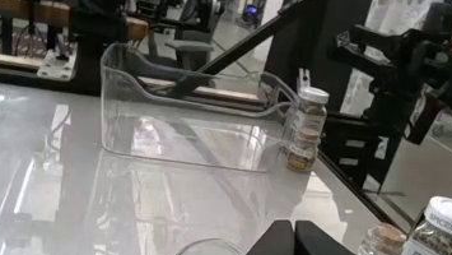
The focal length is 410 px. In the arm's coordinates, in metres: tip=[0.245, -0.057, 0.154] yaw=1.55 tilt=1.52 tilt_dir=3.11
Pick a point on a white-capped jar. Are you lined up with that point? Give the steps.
White-capped jar: pixel (441, 242)
Spot straight below the gripper: below the picture
Gap right in the picture ~ 0.151 m
Gap up in the picture ~ 0.176 m
Picture right, in the arm's axes = (cos(yaw), sin(yaw)) = (cos(1.55), sin(1.55)) = (0.021, 1.000)
Picture up, in the arm's axes = (-sin(yaw), cos(yaw)) = (-1.000, 0.021)
Move = gap right * picture right + gap up * picture up = 0.151 * (0.021, 1.000) + 0.176 * (-1.000, 0.021) = (-0.173, 0.155) m
Target = tip + move = (0.245, -0.057) + (-0.173, 0.155) = (0.072, 0.098) m
Distance to move = sqrt((-0.173)**2 + 0.155**2) = 0.232 m
Lined up (within 0.02 m)? 0.232 >= 0.02, so no
